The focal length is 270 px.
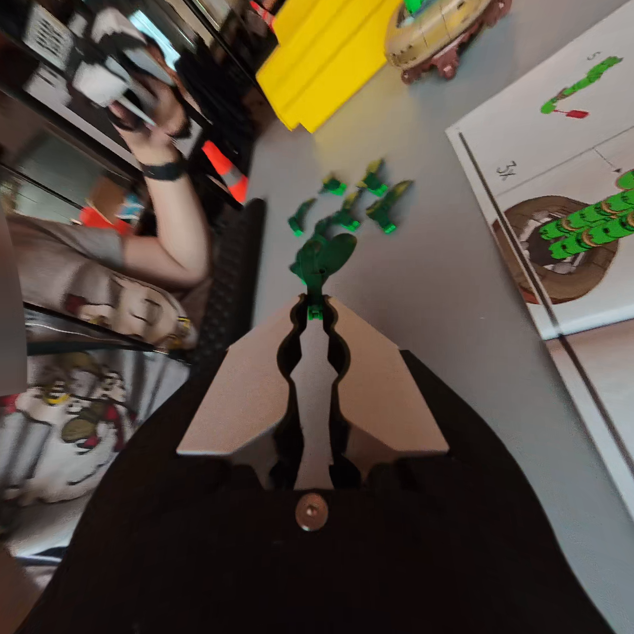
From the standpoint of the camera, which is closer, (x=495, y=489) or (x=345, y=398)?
(x=495, y=489)

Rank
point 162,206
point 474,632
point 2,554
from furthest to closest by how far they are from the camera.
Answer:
point 162,206
point 2,554
point 474,632

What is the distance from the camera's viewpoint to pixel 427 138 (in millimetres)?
246

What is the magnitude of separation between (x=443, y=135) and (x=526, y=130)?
67 millimetres

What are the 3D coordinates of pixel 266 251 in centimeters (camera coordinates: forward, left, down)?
(37.3, 6.9, -8.8)

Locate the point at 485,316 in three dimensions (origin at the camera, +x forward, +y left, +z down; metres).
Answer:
(0.152, -0.093, 0.000)

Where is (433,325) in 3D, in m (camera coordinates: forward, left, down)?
(0.170, -0.072, 0.006)

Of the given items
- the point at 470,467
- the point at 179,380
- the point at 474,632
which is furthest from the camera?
the point at 179,380

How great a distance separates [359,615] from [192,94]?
11.930 ft

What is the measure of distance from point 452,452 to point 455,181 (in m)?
0.206

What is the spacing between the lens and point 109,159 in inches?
23.51

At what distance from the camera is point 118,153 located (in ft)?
1.987

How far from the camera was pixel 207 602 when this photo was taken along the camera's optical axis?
0.130ft

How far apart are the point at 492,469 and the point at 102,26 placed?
17.29 inches

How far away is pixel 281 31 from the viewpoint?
472mm

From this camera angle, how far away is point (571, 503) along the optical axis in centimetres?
10.4

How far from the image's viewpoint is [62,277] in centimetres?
34.1

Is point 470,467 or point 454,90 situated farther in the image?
point 454,90

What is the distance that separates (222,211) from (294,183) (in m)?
2.651

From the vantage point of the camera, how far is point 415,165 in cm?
24.1

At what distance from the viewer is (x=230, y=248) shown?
0.410 meters

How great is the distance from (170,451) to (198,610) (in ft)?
0.105
